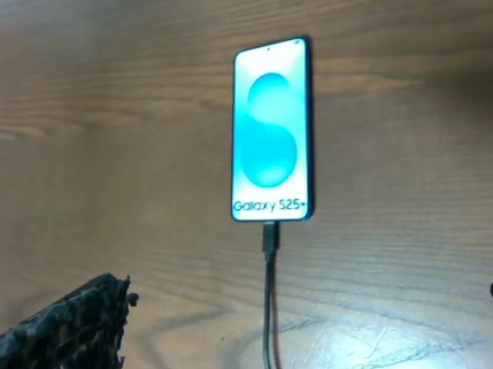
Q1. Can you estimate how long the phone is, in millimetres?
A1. 156

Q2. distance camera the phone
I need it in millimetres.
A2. 330

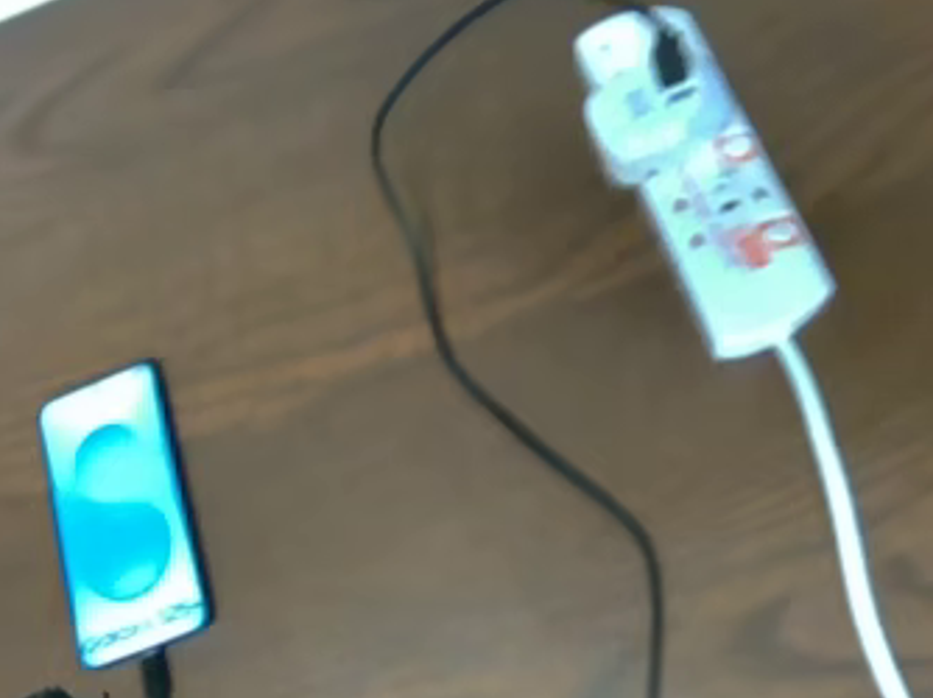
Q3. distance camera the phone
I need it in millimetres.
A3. 487

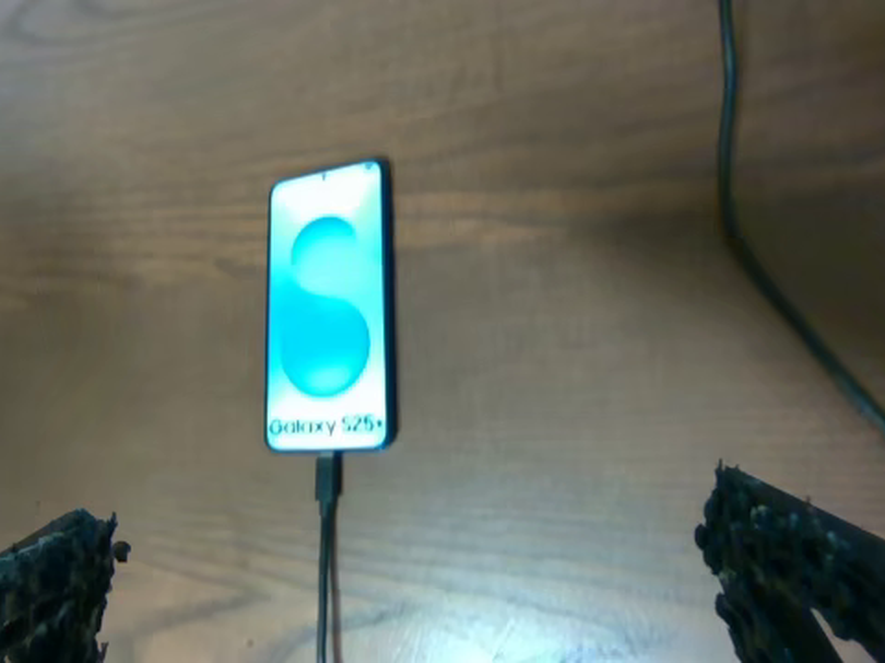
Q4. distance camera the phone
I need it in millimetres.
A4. 333

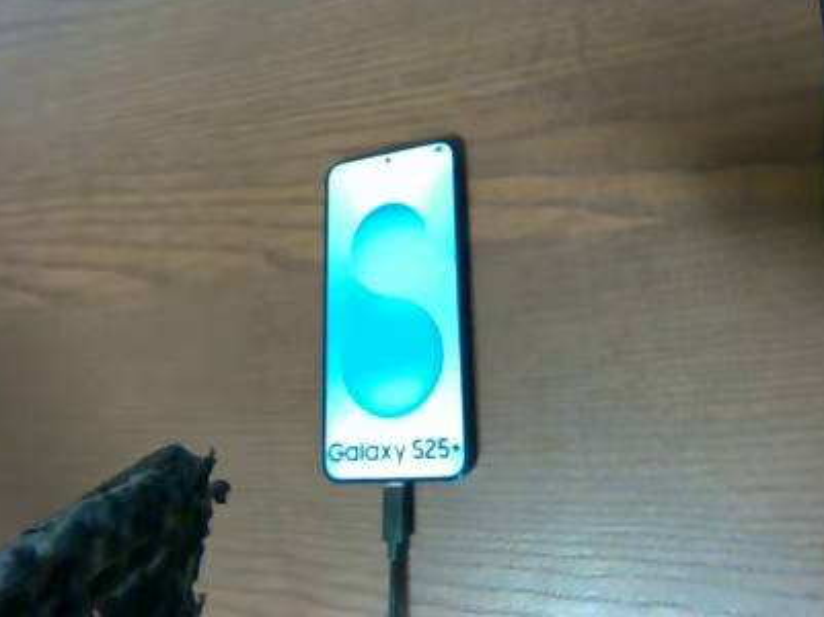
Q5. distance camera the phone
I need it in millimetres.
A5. 312

